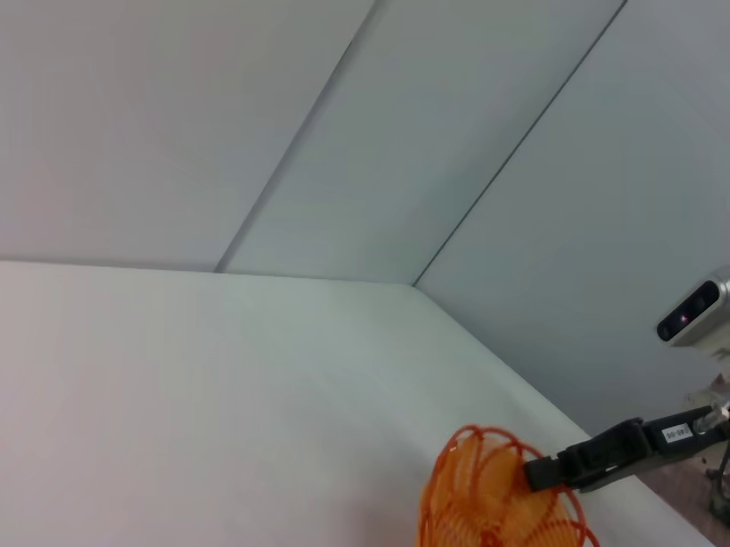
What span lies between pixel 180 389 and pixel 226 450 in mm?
52

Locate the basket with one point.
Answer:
(492,500)

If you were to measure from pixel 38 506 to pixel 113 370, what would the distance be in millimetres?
117

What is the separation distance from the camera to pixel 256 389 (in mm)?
481

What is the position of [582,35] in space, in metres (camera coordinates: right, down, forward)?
(0.269, -0.288, 0.839)

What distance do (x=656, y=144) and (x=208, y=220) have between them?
1.824 feet

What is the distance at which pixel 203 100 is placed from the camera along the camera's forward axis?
0.47 m

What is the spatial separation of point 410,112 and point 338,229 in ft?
0.45

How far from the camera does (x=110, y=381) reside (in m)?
0.40

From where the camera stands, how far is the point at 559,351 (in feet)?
2.91

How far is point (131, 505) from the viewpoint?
32.9 centimetres

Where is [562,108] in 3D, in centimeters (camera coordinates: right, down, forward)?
(25.8, -21.1, 87.9)

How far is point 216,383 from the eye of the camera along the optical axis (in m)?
0.46

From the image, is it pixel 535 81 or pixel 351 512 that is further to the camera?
pixel 535 81

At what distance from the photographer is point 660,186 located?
2.711 feet

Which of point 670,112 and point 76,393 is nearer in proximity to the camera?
point 76,393

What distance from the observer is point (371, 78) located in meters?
0.59

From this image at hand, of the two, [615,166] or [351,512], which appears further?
[615,166]
